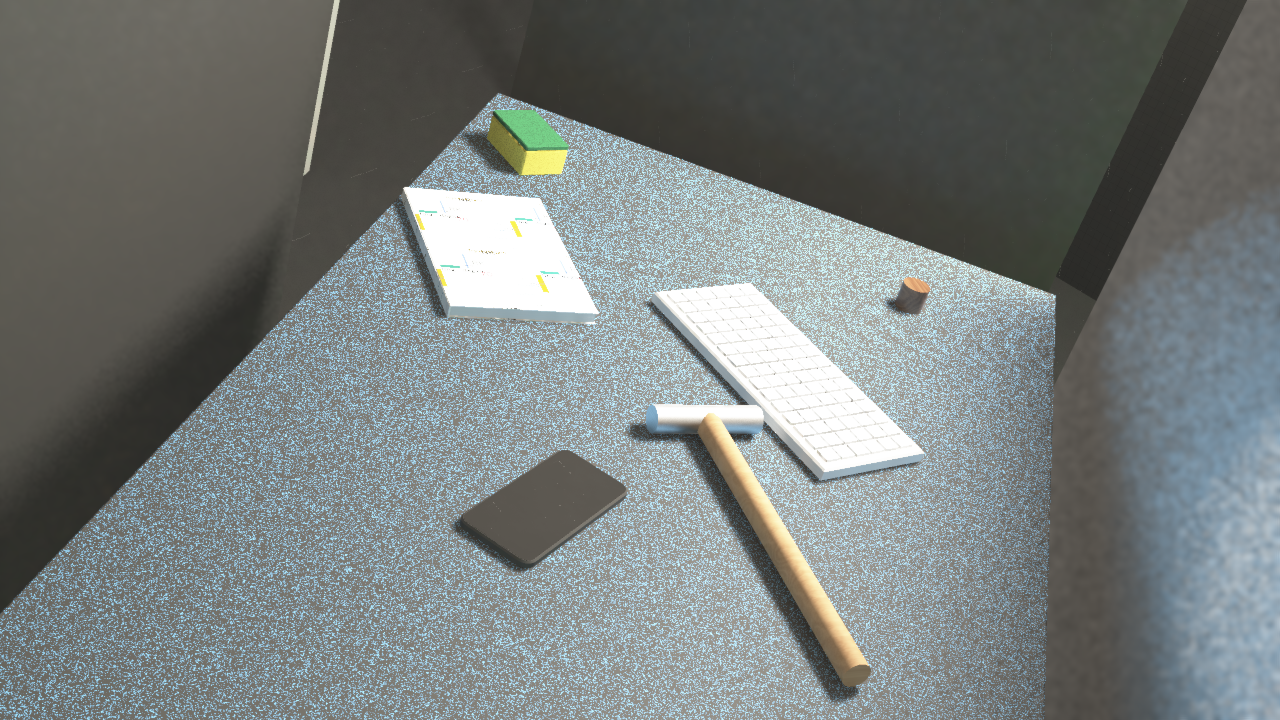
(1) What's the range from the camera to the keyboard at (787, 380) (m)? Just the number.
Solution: 1.57
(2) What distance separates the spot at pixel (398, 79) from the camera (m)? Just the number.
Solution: 4.12
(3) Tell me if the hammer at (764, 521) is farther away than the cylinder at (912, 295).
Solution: nope
